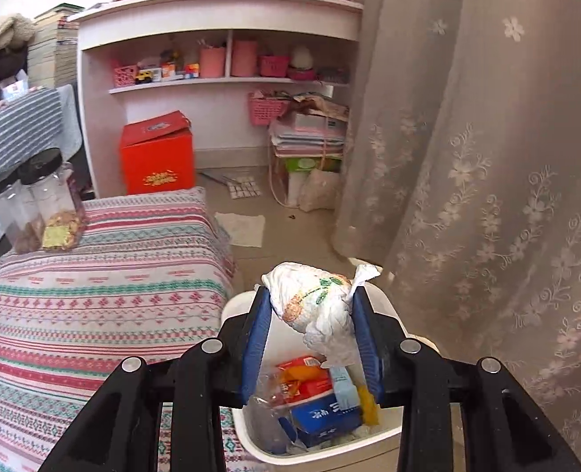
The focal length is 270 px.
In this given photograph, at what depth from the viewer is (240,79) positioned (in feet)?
2.873

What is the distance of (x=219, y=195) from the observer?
1048 millimetres

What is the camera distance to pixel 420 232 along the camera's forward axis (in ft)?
1.423

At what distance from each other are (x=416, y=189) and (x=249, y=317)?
0.419 m

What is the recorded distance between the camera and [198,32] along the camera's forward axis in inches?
31.43

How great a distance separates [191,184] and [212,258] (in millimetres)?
595

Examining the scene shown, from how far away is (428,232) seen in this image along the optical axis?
42.2cm

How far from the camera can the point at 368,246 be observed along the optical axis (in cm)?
72.5

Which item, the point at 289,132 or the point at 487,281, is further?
the point at 289,132

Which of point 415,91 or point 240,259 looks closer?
point 415,91

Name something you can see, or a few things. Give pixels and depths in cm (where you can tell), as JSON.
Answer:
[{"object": "lace curtain", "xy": [513, 182]}, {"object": "crumpled white printed tissue", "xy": [318, 306], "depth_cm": 11.4}, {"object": "white trash bin", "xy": [335, 444]}]

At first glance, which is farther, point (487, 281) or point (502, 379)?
point (487, 281)

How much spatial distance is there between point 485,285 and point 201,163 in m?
1.214

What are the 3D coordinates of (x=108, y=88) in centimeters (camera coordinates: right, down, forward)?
(-70.2, -54.1, 74.6)

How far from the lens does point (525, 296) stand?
24.7cm

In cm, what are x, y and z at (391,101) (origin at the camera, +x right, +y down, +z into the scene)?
(21.3, -29.0, 51.0)

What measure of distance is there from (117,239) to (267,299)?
1.335 ft

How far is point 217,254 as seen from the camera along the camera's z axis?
1.454 ft
